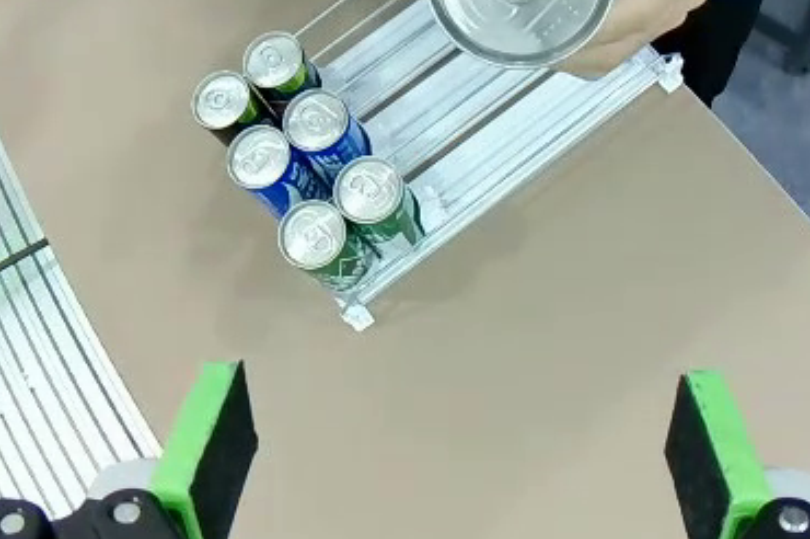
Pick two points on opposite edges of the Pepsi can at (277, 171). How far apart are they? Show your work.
Real size ≈ 4.7 cm
Edge pixels: (254, 193), (299, 152)
Size in the image = sqrt((299 - 254)^2 + (193 - 152)^2) = 61 px
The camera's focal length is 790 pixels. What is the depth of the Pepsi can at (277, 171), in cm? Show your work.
Depth = focal length * real size / size in the image = 790 * 4.7 / 61 = 60.9 cm
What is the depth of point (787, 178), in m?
1.566
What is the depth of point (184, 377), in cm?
68.8
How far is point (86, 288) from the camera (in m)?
0.729
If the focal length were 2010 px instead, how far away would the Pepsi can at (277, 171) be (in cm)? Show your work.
Depth = focal length * real size / size in the image = 2010 * 4.7 / 61 = 154.9 cm
